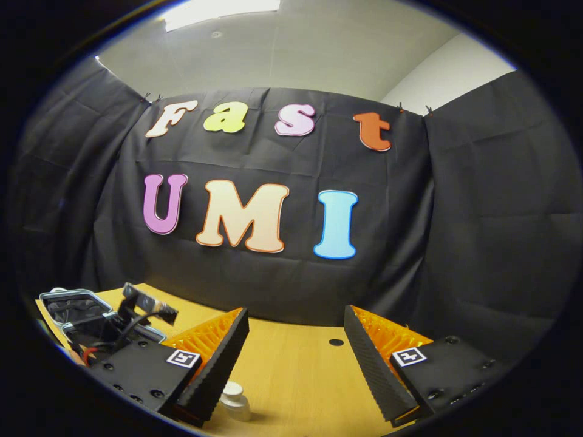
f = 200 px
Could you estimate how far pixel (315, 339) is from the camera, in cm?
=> 61.8 centimetres
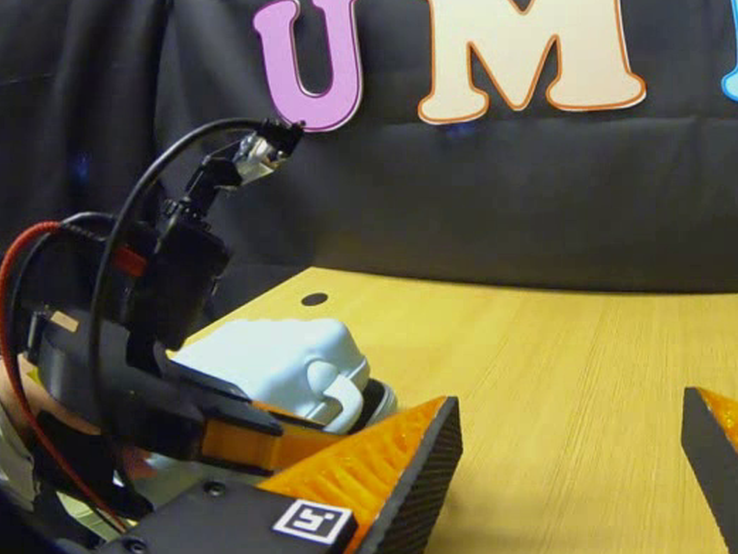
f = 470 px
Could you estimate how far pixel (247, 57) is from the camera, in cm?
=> 89.3 centimetres
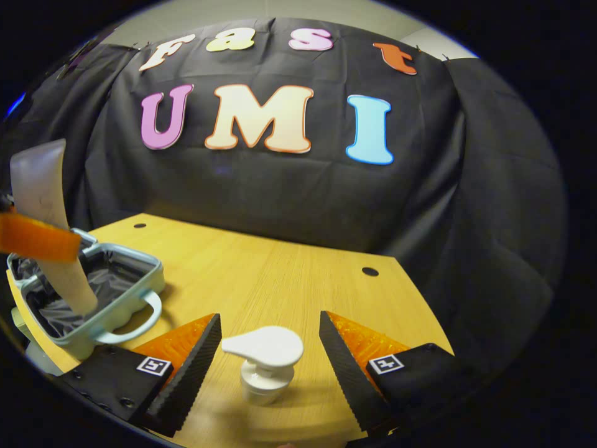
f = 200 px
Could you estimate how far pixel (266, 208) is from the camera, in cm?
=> 70.8 centimetres
